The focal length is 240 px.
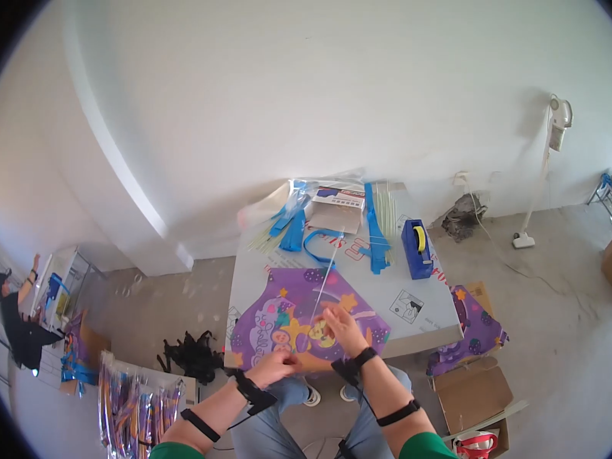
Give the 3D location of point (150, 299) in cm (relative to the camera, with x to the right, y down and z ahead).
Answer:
(-108.2, 46.9, 131.8)

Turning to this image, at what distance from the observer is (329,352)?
2.071ft

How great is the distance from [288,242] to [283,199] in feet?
0.789

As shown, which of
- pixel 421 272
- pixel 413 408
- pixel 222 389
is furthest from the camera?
pixel 421 272

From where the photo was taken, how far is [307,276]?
799 mm

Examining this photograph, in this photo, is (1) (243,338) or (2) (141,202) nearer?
(1) (243,338)

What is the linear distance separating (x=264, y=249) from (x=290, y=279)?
184mm

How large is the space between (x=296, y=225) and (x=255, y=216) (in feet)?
0.622

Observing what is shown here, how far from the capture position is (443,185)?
3.598ft

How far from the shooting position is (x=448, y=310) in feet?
2.072

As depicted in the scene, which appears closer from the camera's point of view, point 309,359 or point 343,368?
point 343,368

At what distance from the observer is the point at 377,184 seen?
1068mm

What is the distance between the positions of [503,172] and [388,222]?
34.78 inches

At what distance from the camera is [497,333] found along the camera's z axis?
74.5 cm

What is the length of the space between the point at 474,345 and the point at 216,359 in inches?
49.78

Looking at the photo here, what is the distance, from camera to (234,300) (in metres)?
0.792

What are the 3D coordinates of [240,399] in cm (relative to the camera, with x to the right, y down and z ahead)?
(-13.5, 32.8, 35.6)

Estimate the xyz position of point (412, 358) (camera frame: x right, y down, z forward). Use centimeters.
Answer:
(50.1, 62.0, 91.6)

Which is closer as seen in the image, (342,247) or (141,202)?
(342,247)

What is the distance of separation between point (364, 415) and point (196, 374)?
3.056 feet

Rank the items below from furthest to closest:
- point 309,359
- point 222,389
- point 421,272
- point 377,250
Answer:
point 377,250
point 421,272
point 309,359
point 222,389

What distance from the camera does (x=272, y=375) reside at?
0.403 metres

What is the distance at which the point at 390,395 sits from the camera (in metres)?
0.352
